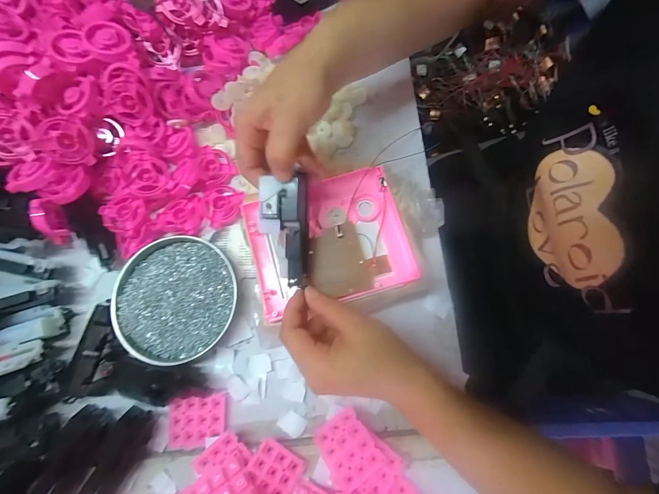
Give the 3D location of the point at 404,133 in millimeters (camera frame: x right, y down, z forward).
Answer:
(97, -148, 395)

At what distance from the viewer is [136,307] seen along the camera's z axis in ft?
1.08

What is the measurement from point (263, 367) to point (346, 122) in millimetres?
318

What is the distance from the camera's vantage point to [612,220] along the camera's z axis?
195 mm

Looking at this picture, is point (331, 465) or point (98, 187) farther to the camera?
point (98, 187)

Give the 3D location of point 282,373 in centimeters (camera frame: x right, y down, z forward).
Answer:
(-5.2, 14.1, 33.9)

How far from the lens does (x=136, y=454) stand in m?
0.31

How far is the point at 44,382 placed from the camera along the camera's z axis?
31.8cm

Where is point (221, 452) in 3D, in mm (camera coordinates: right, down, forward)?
(-108, 206, 304)

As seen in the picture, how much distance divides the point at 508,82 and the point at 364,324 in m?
0.65

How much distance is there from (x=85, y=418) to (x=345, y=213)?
1.122 feet

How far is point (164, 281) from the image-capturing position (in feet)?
1.10

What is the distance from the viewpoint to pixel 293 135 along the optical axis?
0.758 feet

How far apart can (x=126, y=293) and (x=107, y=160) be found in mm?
167

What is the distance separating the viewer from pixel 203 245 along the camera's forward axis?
35.1cm

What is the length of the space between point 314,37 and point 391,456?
1.245 feet

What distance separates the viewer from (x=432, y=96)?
69.3 centimetres

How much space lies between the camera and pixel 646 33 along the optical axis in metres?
0.19

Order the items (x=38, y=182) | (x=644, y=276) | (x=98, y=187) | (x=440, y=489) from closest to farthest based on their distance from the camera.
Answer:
(x=644, y=276)
(x=440, y=489)
(x=38, y=182)
(x=98, y=187)

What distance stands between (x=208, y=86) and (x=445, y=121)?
50.8cm

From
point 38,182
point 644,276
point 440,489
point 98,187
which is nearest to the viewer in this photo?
point 644,276

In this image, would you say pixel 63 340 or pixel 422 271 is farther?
pixel 63 340

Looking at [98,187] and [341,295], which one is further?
[98,187]
